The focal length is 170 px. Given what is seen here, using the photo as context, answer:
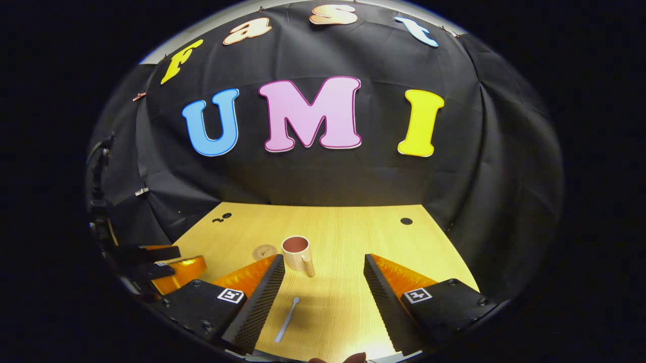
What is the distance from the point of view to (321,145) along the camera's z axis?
55.4 centimetres

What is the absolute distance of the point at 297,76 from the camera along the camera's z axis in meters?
0.424

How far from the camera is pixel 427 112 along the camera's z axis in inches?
17.09

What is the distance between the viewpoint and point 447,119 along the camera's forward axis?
42.8 centimetres

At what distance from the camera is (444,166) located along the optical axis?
0.523 metres

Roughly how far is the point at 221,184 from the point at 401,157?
82.7cm

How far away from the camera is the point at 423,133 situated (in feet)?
1.566

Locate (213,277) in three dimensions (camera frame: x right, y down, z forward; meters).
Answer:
(-0.344, 0.324, 0.341)

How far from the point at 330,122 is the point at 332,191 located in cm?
31.0

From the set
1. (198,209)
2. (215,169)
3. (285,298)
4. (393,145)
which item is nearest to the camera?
(285,298)

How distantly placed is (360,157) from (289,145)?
10.24 inches

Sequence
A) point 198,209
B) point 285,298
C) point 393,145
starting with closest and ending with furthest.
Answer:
point 285,298, point 393,145, point 198,209

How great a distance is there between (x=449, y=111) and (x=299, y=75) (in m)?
0.568

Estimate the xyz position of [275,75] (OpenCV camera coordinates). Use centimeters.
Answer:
(-16.6, -43.5, 41.9)

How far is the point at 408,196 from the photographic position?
24.91 inches

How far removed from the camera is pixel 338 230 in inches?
22.33

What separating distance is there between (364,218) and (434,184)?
0.349 meters

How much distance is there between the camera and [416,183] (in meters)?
0.592

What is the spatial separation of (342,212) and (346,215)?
35 millimetres

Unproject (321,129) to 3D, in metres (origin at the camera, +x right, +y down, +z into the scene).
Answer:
(-0.007, -0.219, 0.526)

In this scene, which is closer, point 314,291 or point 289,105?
point 314,291

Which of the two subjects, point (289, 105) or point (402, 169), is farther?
point (402, 169)

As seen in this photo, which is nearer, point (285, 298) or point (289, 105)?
point (285, 298)
